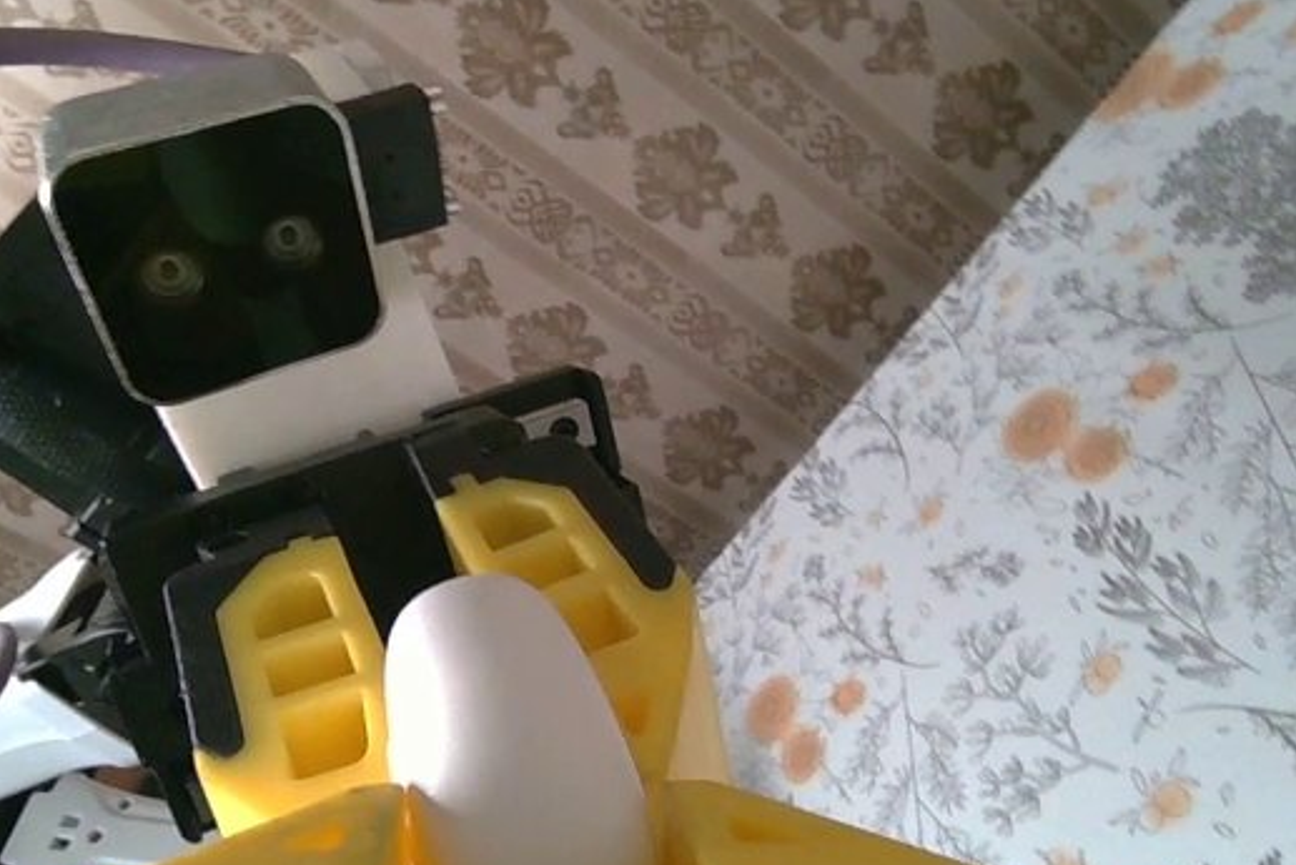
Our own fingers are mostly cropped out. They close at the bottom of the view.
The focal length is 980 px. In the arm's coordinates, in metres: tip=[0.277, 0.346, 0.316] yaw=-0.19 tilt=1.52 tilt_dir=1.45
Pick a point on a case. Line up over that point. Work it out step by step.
Case: at (515, 758)
Going straight down, the gripper lands at: (538, 828)
Error right in the image ≈ 0.010 m, after correcting for the viewing angle (in raw pixels, the point is left of the landing spot)
Error up in the image ≈ -0.003 m
Image right, in the arm's axes = (cos(yaw), sin(yaw)) = (cos(-0.19), sin(-0.19)) = (0.982, -0.189)
Image up, in the arm's axes = (-sin(yaw), cos(yaw)) = (0.189, 0.982)
Move = error right · image right + error up · image up = 0.010 · (0.982, -0.189) + (-0.003) · (0.189, 0.982) = (0.009, -0.005) m
Target = tip + move = (0.277, 0.346) + (0.009, -0.005) = (0.286, 0.341) m
Length of the move = √(0.009² + (-0.005)²) = 0.010 m
Lined up before moving (within 0.02 m)? 0.010 < 0.02, so yes
